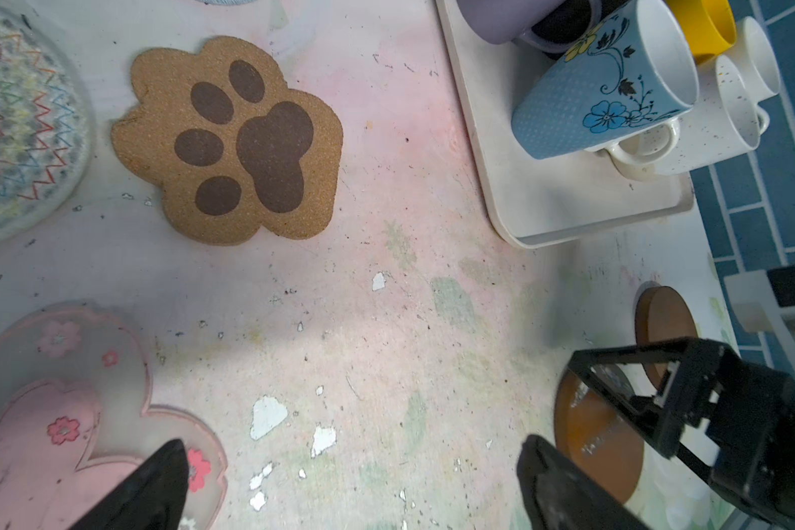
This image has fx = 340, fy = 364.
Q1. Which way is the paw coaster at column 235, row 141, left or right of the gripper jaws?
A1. Left

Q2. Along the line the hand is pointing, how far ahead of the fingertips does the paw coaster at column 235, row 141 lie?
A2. 13.8 centimeters

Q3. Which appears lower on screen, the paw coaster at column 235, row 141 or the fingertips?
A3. The fingertips

